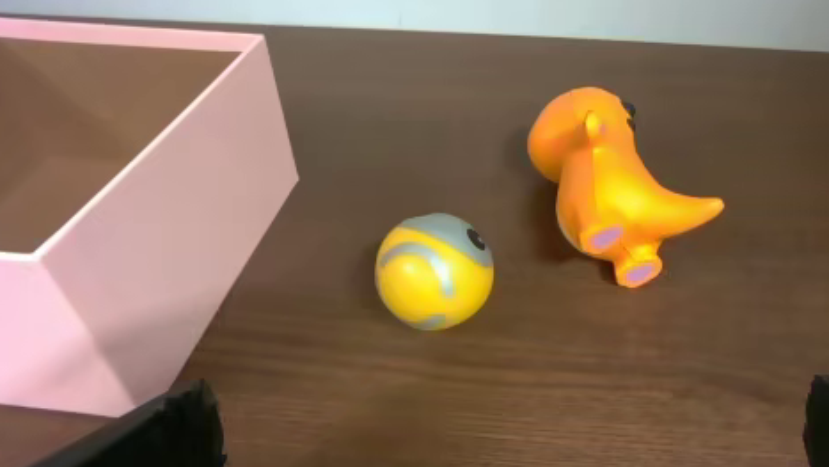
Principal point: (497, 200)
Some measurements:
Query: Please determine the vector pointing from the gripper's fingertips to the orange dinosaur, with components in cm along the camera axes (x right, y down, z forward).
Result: (6.5, -2.8, 21.2)
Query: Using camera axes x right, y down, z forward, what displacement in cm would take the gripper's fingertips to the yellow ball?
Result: (-3.0, -0.8, 18.4)
